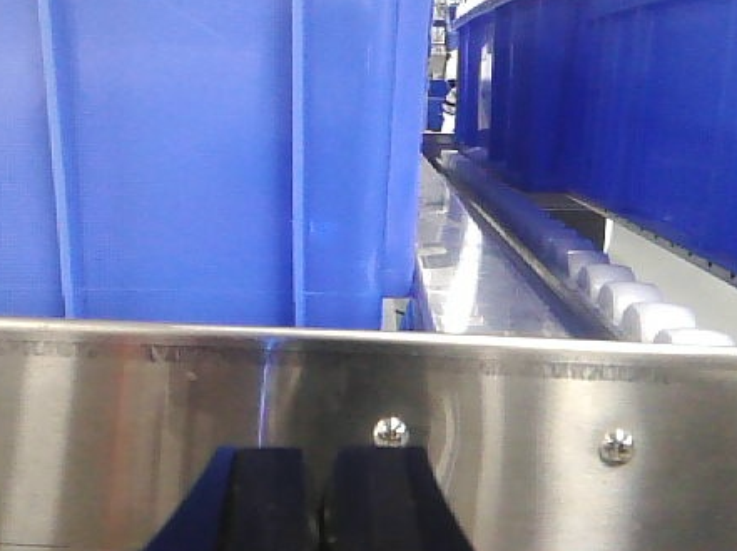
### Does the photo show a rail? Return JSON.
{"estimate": true}

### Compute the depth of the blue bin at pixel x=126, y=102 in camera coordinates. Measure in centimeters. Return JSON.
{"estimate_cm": 22.4}

